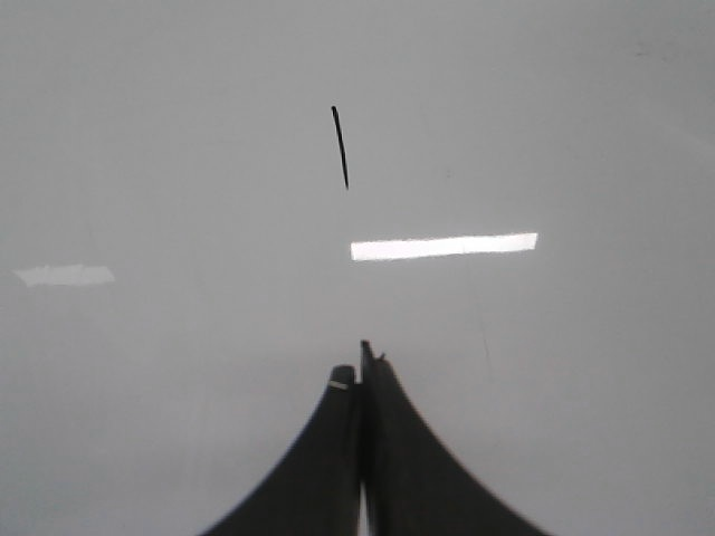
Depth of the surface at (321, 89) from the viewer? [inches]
14.5 inches
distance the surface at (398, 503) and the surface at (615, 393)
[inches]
12.6 inches
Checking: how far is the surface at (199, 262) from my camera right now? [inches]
14.5 inches
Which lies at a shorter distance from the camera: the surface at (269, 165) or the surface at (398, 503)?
the surface at (398, 503)
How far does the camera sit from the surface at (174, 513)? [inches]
14.1 inches
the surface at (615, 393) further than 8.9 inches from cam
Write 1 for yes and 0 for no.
1
